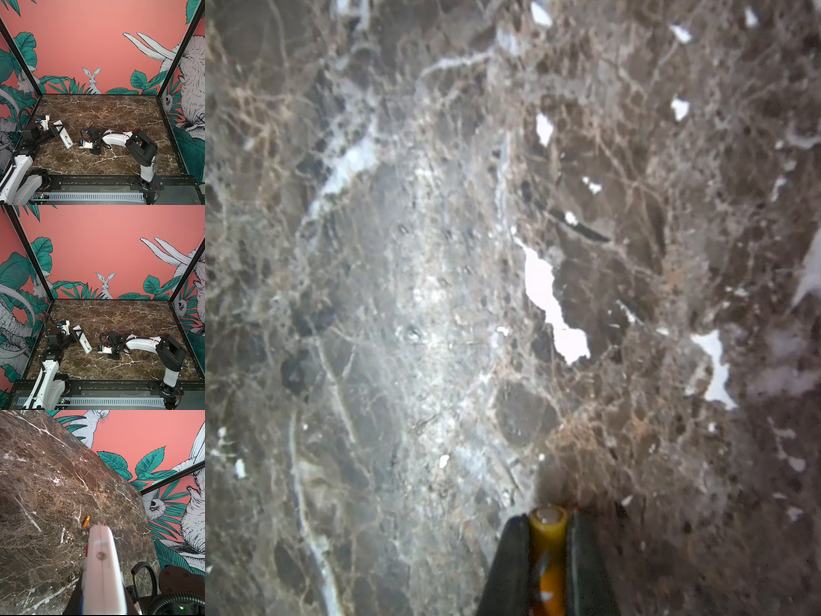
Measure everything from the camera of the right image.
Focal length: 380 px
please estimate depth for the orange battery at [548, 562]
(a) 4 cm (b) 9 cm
(b) 9 cm
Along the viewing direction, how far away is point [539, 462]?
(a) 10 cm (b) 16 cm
(a) 10 cm
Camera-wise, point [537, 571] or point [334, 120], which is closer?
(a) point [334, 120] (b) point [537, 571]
(b) point [537, 571]
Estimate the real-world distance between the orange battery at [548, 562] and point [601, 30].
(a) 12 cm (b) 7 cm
(a) 12 cm
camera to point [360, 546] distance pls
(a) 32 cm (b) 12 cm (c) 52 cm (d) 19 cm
(b) 12 cm
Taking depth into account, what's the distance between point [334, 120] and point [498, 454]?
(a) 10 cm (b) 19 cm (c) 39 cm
(a) 10 cm
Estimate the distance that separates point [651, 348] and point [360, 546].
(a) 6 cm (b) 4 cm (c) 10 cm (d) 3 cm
(c) 10 cm
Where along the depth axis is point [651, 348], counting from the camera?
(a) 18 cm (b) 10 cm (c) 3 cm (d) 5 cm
(b) 10 cm
